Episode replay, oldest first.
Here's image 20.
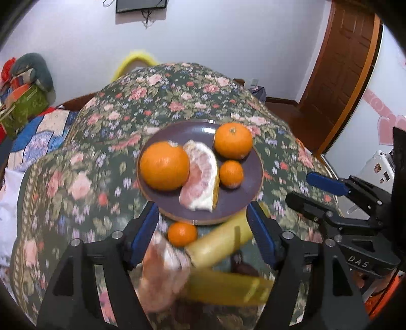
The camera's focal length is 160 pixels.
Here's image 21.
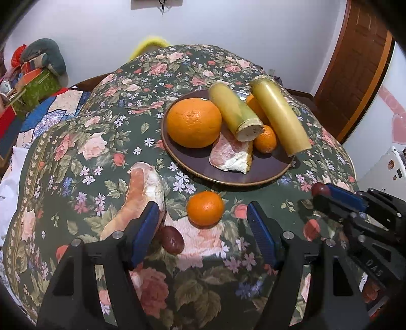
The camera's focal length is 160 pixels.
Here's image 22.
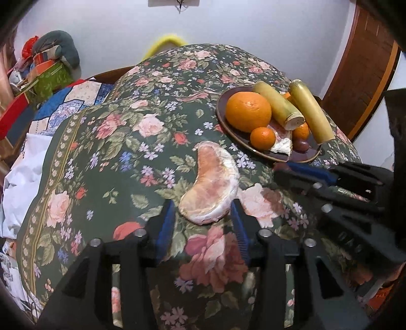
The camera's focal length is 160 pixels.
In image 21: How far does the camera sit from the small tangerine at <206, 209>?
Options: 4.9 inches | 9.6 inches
4.9 inches
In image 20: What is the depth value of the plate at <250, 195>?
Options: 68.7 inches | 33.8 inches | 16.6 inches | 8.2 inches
8.2 inches
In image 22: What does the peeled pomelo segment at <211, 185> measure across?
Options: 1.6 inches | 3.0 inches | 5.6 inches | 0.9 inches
1.6 inches
